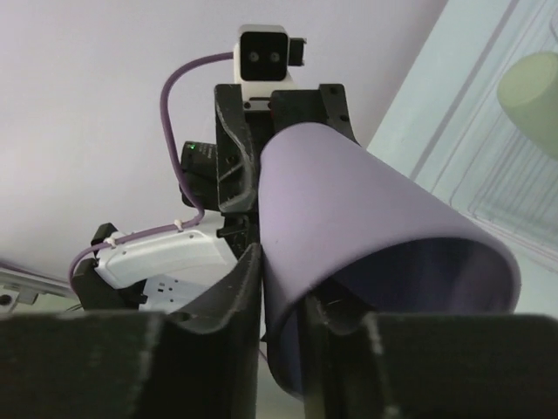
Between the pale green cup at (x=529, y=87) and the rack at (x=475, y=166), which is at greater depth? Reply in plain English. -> Checking the pale green cup at (x=529, y=87) against the rack at (x=475, y=166), the farther from the camera turns out to be the rack.
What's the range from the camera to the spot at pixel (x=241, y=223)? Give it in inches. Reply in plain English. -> The spot at pixel (x=241, y=223) has a depth from the camera of 15.4 in.
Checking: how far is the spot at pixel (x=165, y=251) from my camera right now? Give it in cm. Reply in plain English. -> The spot at pixel (x=165, y=251) is at a depth of 42.5 cm.
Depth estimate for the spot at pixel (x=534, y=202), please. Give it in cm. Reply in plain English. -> From where the picture was taken, the spot at pixel (x=534, y=202) is about 38.6 cm away.
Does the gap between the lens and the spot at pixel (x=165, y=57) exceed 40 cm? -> yes
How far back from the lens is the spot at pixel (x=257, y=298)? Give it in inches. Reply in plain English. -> In camera coordinates, the spot at pixel (x=257, y=298) has a depth of 3.8 in.
